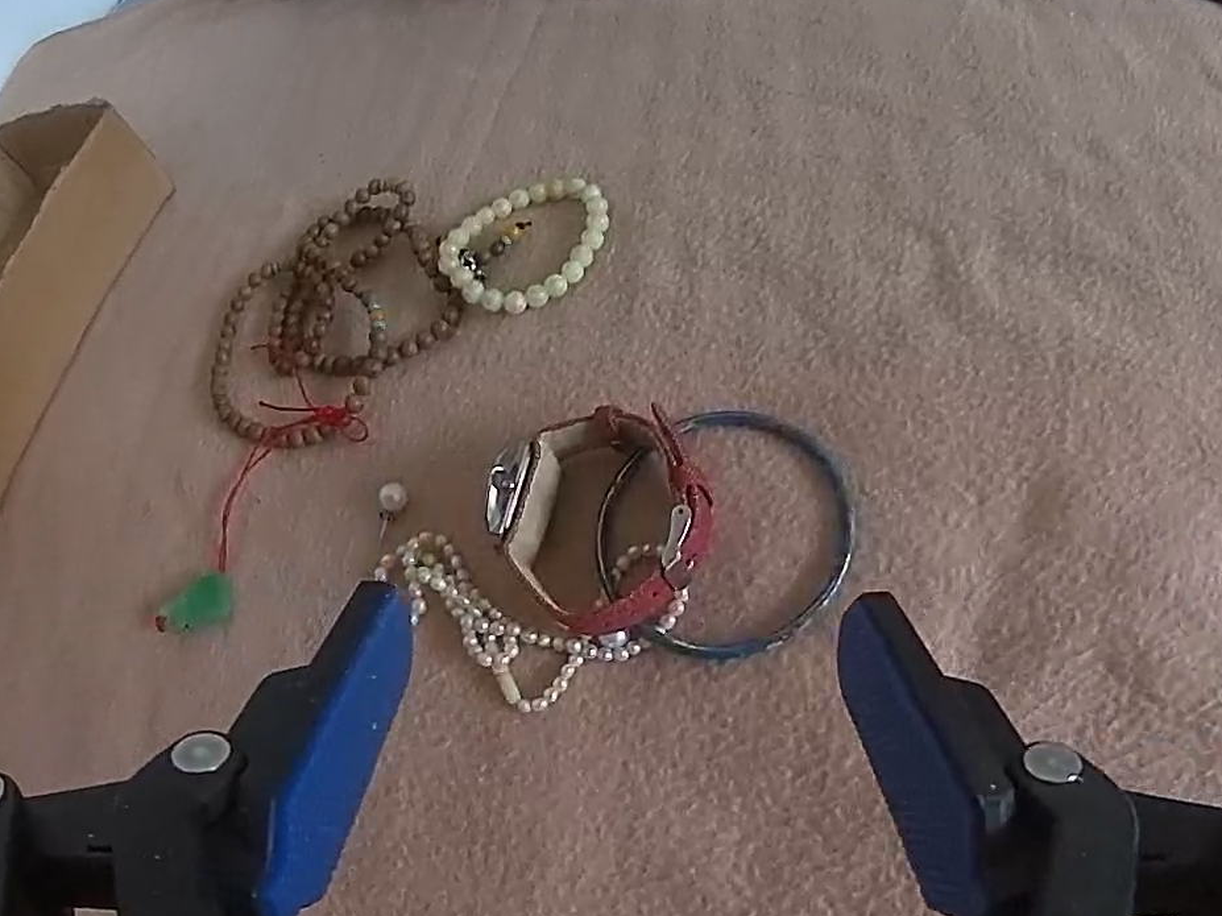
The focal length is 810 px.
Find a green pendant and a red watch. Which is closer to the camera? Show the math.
Green pendant: pixel (210, 599), depth ≈ 24.3 cm
Red watch: pixel (525, 475), depth ≈ 21.9 cm
Depths: 21.9 < 24.3
Closer: red watch
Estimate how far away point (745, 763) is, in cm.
18.4
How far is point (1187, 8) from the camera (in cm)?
27.8
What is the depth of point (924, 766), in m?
0.08
